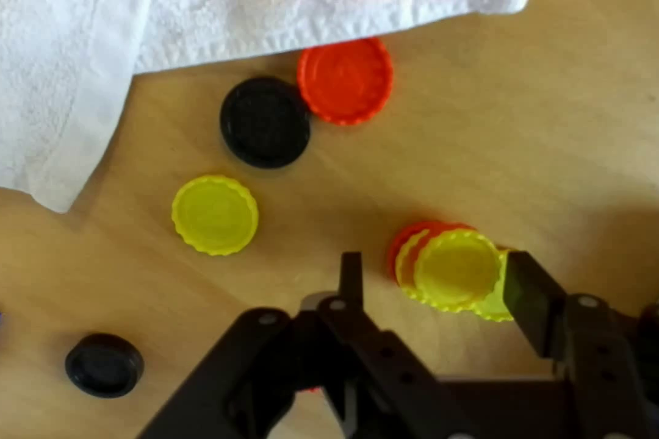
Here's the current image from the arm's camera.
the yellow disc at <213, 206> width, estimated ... 1.3 in
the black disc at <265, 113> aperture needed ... 1.2 in
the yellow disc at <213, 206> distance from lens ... 6.6 in
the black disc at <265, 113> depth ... 6.1 in
